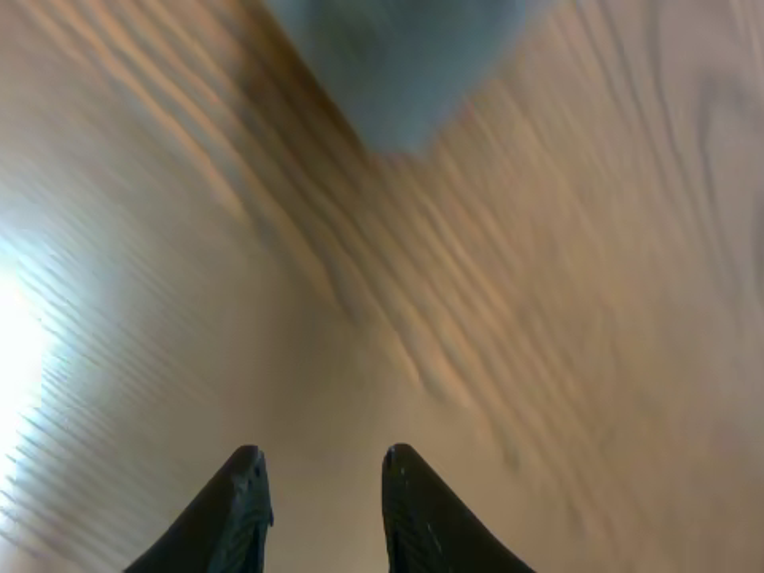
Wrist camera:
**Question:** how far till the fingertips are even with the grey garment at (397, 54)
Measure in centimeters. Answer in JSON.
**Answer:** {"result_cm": 19.4}

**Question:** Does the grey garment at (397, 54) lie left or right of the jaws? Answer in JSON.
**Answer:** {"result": "right"}

